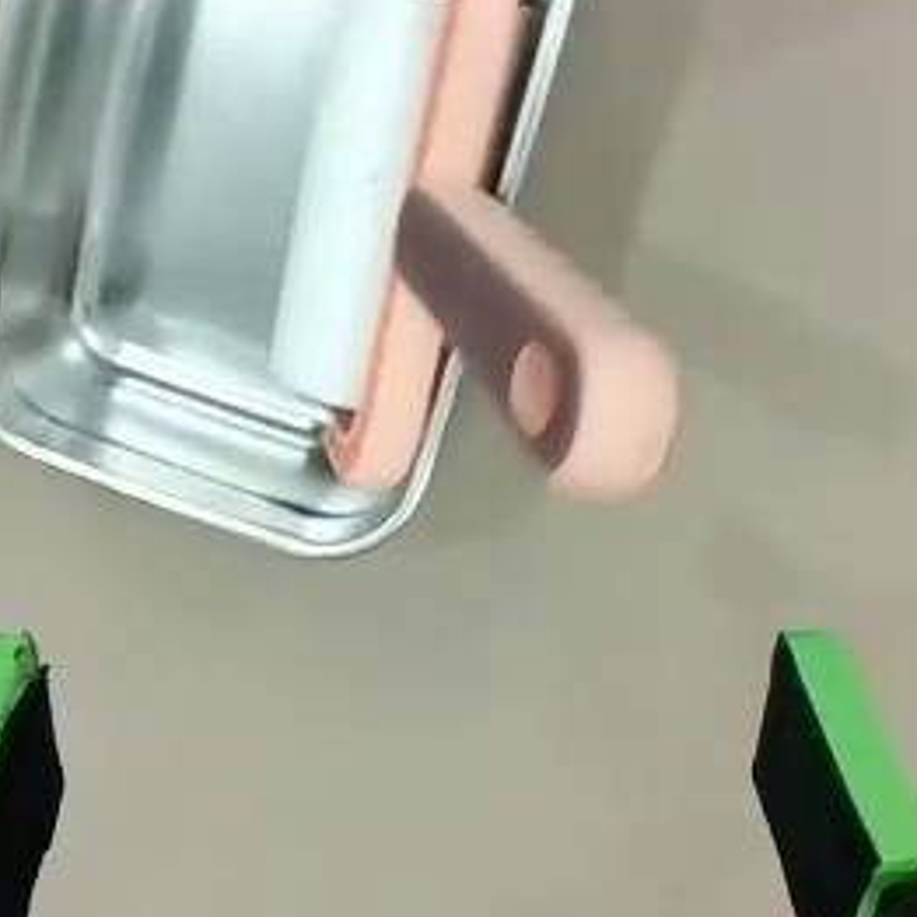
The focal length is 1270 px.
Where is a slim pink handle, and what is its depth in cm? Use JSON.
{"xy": [586, 379], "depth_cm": 16.8}
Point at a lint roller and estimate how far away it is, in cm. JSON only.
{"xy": [407, 264], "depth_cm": 25.5}
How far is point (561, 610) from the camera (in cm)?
34.9
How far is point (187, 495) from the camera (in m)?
0.30
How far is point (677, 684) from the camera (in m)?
0.35
